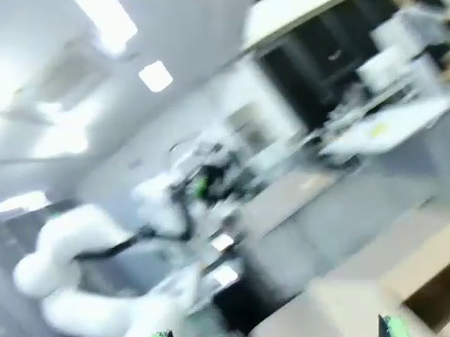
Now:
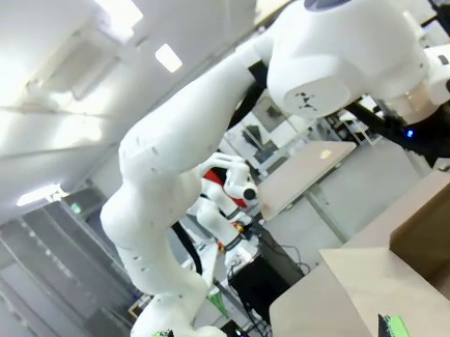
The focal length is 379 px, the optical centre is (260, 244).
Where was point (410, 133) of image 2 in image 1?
moved
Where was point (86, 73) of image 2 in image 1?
[78, 84]
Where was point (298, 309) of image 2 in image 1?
[281, 335]
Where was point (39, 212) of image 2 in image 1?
[22, 219]
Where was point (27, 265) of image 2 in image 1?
[5, 273]
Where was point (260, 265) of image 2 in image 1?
[241, 288]
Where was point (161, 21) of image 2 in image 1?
[155, 37]
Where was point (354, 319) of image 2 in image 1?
out of view
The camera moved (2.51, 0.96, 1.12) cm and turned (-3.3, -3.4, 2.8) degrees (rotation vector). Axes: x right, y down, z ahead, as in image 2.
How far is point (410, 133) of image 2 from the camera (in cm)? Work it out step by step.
Same point in image 1: it moved, so can't triangulate
Depth by eye ≈ 42.9 cm
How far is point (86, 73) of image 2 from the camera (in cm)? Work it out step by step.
Same point in image 1: (78, 84)
Lens distortion: too large to triangulate
Depth by eye ≈ 256.0 cm
